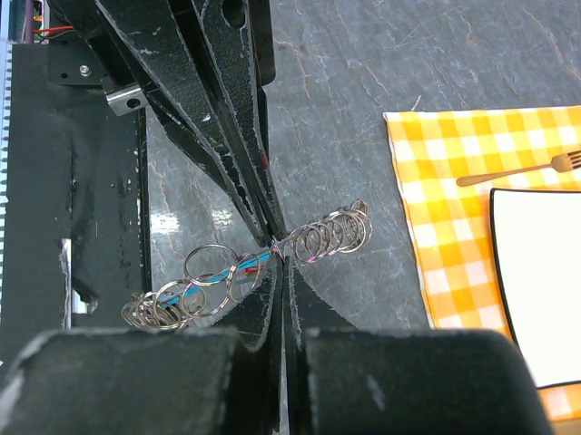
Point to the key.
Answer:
(249,271)

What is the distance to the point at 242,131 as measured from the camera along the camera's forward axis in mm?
121

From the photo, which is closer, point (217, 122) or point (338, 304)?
point (217, 122)

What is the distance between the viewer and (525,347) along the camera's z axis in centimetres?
36.4

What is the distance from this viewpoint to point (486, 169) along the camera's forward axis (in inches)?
17.09

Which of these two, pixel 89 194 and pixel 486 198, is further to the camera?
pixel 486 198

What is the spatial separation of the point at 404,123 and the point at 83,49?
1.177ft

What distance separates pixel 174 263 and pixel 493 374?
0.33 meters

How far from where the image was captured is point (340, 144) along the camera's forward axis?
1.333ft

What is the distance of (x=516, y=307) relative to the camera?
37.7 cm

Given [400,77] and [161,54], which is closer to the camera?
[161,54]

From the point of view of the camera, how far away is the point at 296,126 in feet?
1.32

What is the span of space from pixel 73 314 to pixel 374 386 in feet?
1.13

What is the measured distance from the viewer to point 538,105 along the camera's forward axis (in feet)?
1.60

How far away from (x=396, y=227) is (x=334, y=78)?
19.5 centimetres

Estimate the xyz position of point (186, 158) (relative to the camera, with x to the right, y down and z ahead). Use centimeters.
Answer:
(-10.5, -6.2, 36.5)

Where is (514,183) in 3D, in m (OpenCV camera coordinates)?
(0.280, -0.043, 0.437)

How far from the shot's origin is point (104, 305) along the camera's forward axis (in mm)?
313

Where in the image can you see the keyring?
[331,233]
